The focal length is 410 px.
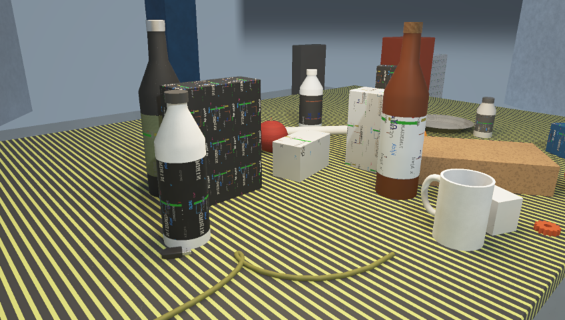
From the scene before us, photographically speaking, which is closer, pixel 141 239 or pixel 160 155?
pixel 160 155

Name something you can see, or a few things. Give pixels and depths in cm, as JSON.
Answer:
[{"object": "bottle", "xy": [403, 122], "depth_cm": 68.8}, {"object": "box", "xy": [300, 155], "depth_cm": 79.0}]

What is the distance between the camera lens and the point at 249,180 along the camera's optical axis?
75.1cm

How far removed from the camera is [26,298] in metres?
0.47

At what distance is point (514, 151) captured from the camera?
81.1cm

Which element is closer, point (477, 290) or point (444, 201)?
point (477, 290)

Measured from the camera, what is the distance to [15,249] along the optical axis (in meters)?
0.57

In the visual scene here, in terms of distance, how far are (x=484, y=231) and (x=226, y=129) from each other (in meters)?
0.42

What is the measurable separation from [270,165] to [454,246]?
1.424 feet

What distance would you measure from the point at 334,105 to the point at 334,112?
0.13 m

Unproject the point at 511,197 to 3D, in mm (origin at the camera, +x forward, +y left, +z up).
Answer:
(614, -343, -55)

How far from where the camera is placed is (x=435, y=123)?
4.140 ft

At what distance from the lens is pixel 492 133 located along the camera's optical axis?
3.695 feet

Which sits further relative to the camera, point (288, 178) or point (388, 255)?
point (288, 178)

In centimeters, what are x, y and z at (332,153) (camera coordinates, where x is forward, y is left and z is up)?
(98.2, -12.0, 1.5)

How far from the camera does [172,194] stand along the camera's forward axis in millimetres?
544

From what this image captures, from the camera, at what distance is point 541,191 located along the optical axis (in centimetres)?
75.1

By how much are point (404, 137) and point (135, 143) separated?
0.68m
